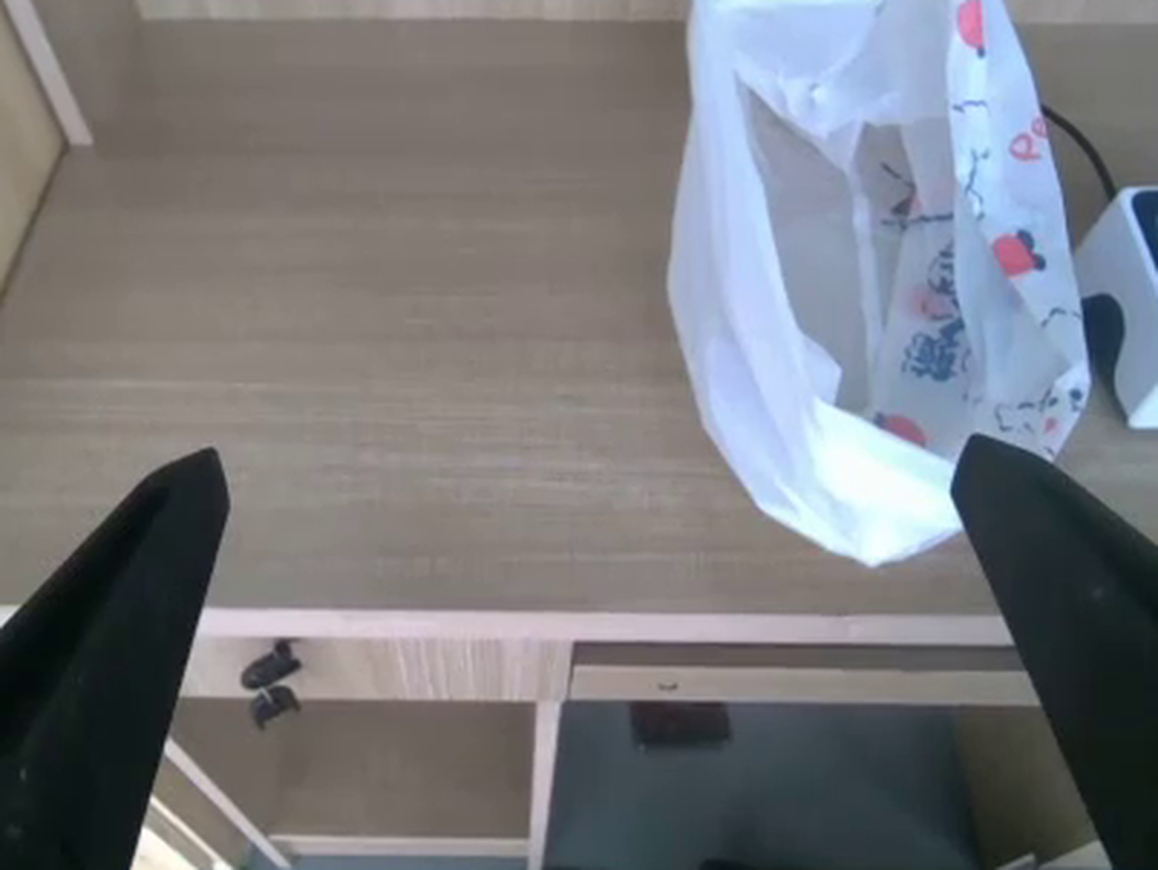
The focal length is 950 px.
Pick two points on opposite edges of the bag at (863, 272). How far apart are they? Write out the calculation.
True size ≈ 18.8 cm
Endpoints: (669, 272), (1070, 272)
Apparent size = 1070 − 669 = 401 px
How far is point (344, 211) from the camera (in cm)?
56.2
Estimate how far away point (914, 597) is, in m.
0.426
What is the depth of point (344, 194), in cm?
57.0
